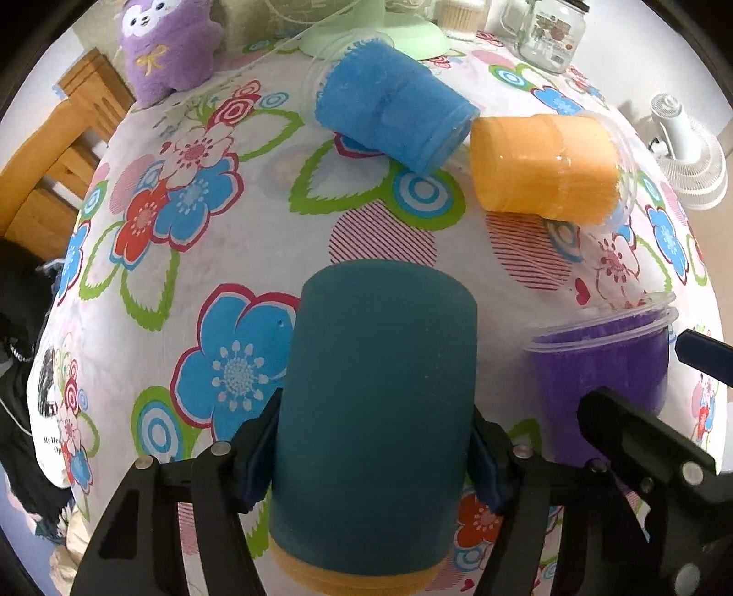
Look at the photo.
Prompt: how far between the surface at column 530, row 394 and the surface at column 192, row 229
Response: 21.6 centimeters

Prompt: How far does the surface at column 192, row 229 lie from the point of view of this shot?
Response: 14.6 centimeters

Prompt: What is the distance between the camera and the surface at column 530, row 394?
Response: 12.2 centimeters

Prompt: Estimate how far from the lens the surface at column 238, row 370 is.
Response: 12.6 centimeters

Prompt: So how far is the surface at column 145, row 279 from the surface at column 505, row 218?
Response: 22.8 centimeters

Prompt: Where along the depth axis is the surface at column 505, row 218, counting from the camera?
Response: 14.4 centimeters

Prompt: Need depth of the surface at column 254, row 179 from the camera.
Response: 15.3 centimeters

